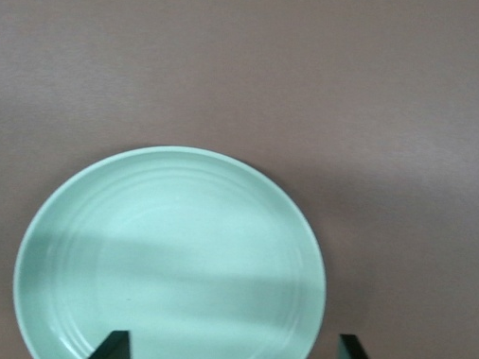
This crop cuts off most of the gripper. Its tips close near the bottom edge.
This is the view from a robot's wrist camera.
Measured from the fingertips, the pale mint-green plate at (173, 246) is one hundred eleven millimetres away.
